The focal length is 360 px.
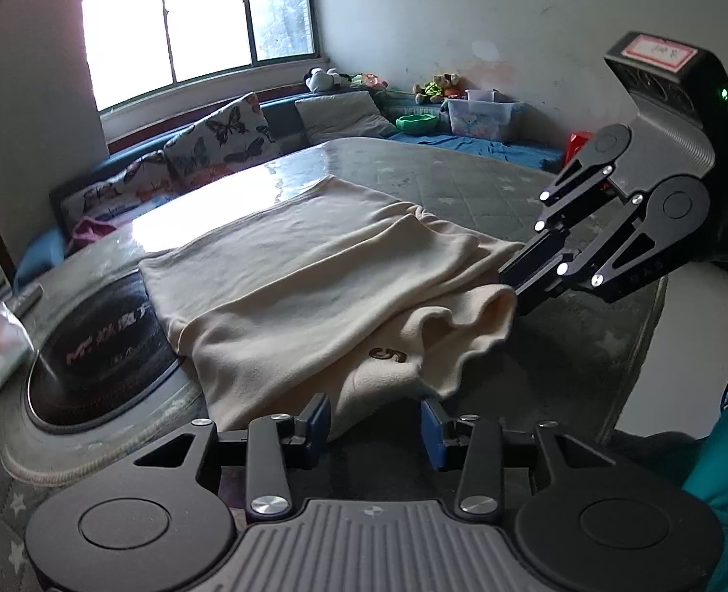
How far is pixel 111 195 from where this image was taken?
4.467 feet

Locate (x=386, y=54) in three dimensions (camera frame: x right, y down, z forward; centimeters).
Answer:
(15.8, -189.5, 232.3)

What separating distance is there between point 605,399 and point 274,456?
18.7 cm

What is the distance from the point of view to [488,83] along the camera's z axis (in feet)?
6.244

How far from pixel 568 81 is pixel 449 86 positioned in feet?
2.622

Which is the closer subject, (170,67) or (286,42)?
(170,67)

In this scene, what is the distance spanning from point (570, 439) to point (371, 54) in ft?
10.095

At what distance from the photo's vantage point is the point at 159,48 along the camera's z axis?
6.063 ft

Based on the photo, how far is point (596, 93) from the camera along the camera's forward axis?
1.427m

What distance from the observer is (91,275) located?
15.23 inches

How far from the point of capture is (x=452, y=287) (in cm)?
22.4

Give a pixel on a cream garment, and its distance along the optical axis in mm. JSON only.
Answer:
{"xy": [296, 284], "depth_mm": 245}

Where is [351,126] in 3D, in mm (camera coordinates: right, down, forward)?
(-89, -1106, 2146)

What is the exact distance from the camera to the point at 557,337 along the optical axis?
0.695 feet

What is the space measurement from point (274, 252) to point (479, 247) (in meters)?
0.190

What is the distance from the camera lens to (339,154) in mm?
659

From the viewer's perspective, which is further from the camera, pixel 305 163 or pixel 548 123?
pixel 548 123
